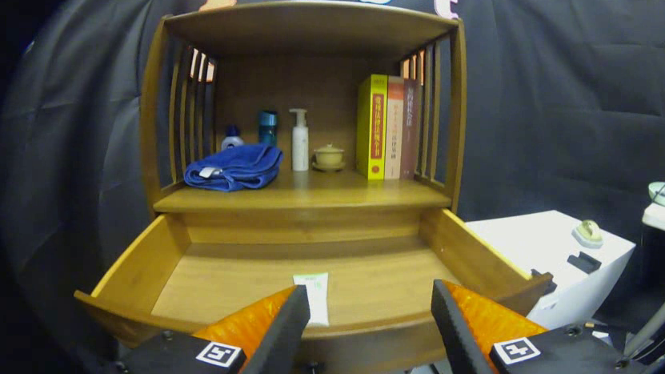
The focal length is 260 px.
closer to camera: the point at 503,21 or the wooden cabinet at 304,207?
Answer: the wooden cabinet at 304,207
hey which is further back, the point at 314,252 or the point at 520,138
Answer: the point at 520,138
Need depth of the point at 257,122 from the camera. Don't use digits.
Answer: thirty inches
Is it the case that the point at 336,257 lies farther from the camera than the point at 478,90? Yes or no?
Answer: no
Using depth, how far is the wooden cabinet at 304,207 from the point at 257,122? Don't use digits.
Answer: seventeen inches
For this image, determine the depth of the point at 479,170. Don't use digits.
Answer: forty-seven inches
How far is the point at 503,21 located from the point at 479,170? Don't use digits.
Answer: forty-three inches
